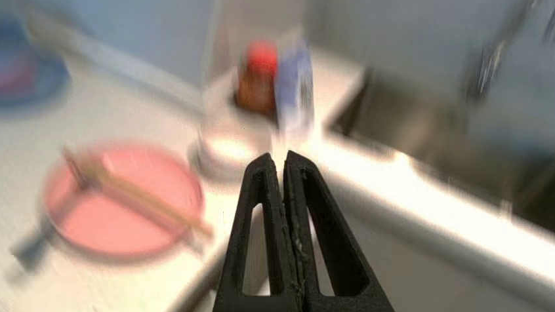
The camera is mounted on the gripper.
Euclidean the bowl at x=226, y=153–the surface at x=158, y=33 (centimetres): 25.0
distance from the surface at x=407, y=118 to the surface at x=32, y=206 (centimetres): 89.5
depth excess of the surface at x=158, y=33 over the surface at x=32, y=206 (centimetres): 19.4
nearest pick (the bowl at x=226, y=153, the surface at x=90, y=33): bowl at x=226, y=153
the surface at x=504, y=287 range from camera (centimetres): 71.3
closer to camera (the surface at x=521, y=135 vs the surface at x=105, y=12): surface at x=105, y=12
